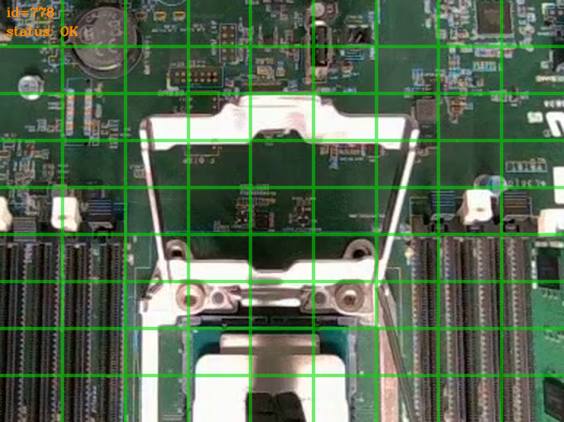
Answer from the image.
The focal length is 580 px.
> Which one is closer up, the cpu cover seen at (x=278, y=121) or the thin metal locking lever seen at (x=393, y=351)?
cpu cover
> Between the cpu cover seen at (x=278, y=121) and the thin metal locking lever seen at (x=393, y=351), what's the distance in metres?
0.076
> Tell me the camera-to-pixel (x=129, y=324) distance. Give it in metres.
0.172
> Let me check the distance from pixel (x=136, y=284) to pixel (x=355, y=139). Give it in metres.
0.083
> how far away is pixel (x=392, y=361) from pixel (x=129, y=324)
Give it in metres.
0.079
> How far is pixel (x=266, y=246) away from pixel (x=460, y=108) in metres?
0.074
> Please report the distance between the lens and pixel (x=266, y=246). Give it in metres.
0.177
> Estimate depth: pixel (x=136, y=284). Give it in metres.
0.173
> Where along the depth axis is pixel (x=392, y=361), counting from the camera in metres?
0.177
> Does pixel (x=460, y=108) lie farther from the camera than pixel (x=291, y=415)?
Yes
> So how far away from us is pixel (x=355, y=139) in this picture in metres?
0.130
